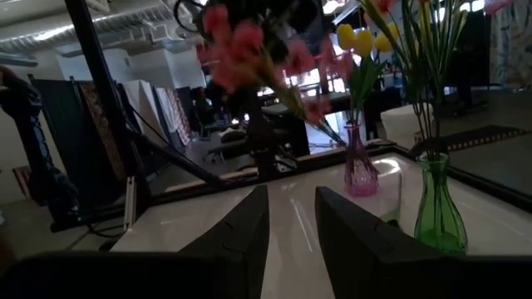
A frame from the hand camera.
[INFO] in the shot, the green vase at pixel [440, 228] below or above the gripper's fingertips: below
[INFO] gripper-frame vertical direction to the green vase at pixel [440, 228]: down
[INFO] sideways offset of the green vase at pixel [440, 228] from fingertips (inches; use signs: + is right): +8.2
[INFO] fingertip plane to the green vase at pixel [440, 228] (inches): 7.3
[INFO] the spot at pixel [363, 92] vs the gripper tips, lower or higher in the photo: higher
